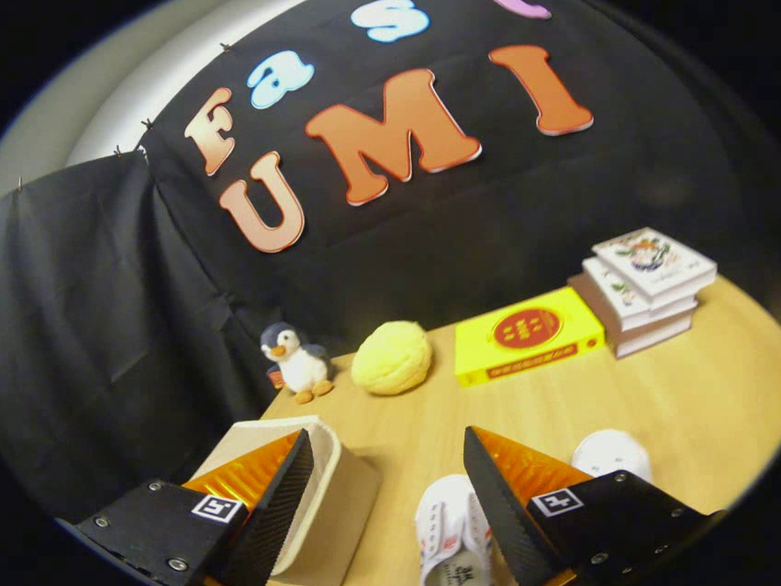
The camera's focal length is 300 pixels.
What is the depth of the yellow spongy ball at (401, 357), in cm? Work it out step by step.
Real span ≈ 14.2 cm
Opposite edges: (353, 357), (430, 357)
Span in pixels = 430 - 353 = 77 px
Depth = focal length * real span / span in pixels = 300 * 14.2 / 77 = 55.3 cm
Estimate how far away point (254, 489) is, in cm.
8.5
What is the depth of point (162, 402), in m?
0.762
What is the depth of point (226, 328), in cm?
103.0
